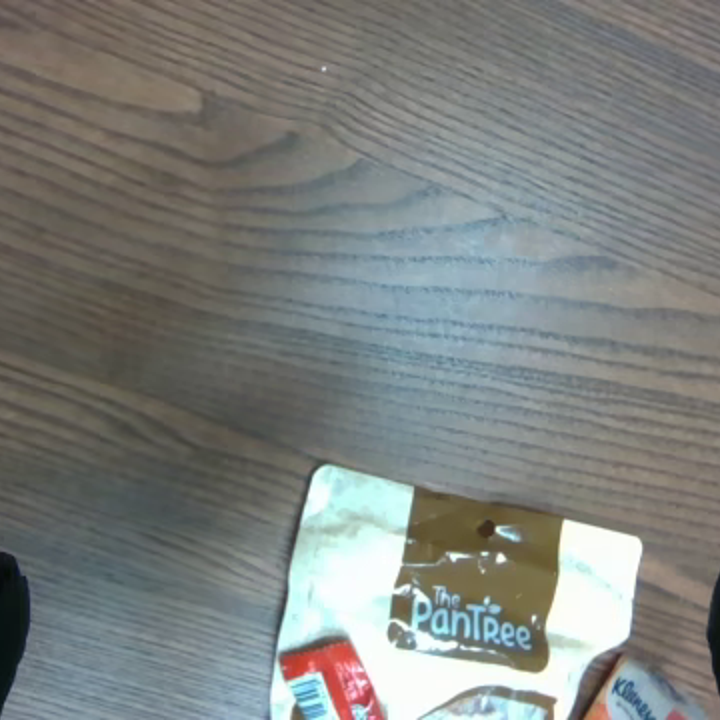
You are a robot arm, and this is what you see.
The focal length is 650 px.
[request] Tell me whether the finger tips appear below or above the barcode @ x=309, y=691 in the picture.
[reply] Above
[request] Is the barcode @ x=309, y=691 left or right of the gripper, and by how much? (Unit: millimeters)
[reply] Left by 20 mm
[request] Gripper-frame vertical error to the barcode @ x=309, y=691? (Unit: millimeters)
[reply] Down by 165 mm
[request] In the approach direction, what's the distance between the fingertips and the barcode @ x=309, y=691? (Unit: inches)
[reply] 4.2 in
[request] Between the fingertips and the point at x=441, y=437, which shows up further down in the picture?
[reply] The fingertips
